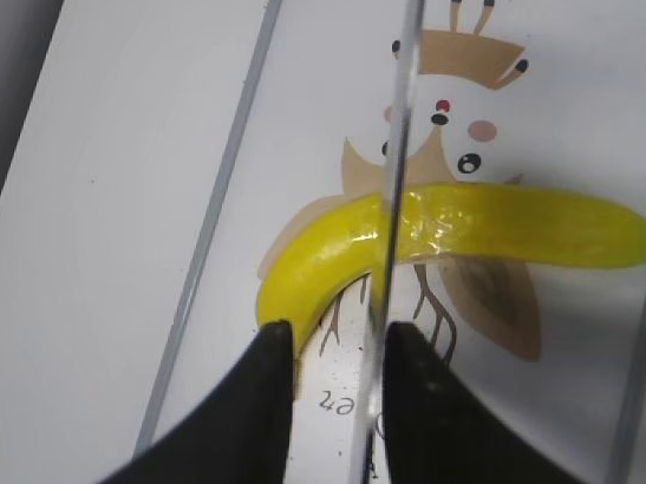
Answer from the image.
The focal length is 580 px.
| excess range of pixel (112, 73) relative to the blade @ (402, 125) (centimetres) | 5 |
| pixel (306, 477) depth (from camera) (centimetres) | 29 |
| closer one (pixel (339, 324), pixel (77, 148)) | pixel (339, 324) |
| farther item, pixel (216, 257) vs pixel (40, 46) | pixel (40, 46) |
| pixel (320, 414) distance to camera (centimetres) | 29 |
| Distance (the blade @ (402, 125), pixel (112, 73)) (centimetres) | 17 |
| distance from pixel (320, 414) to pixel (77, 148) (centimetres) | 21 |
